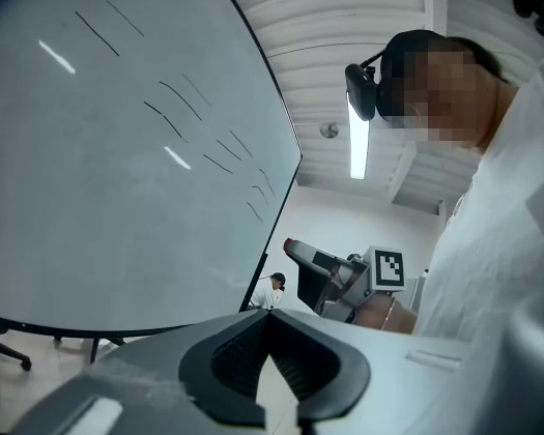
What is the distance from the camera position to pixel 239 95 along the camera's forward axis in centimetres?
39.0

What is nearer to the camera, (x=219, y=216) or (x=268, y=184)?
(x=219, y=216)

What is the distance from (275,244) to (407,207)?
2421mm

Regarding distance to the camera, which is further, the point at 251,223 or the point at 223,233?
the point at 251,223

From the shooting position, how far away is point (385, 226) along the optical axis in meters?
2.246

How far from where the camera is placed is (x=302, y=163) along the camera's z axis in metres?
2.785

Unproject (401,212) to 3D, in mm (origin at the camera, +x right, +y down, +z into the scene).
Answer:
(2204, -106, 2270)

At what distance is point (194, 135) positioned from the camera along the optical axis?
1.010 ft

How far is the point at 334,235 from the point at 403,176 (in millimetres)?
1328

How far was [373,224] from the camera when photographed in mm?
2319

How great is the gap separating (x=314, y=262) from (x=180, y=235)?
0.297 meters

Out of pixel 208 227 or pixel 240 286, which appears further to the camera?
pixel 240 286

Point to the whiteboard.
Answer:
[84,168]

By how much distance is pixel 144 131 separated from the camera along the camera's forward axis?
0.216 meters

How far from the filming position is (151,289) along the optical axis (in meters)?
0.273

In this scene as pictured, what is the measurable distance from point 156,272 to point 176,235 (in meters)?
0.097

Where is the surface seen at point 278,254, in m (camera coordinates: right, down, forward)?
(0.104, 0.598, 2.492)

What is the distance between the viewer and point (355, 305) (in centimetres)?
19.2
